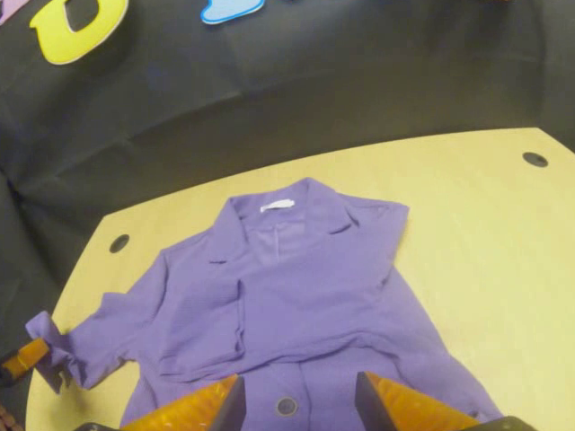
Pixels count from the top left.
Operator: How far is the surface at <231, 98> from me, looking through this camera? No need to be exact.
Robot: 19 in
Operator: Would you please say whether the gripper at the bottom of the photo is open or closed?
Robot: The gripper is open, with a gap between its two fingers.
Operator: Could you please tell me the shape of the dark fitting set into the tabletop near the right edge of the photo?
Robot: It looks like an oval in this view.
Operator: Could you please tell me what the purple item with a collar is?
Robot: A piece of clothing, like a jacket or shirt.
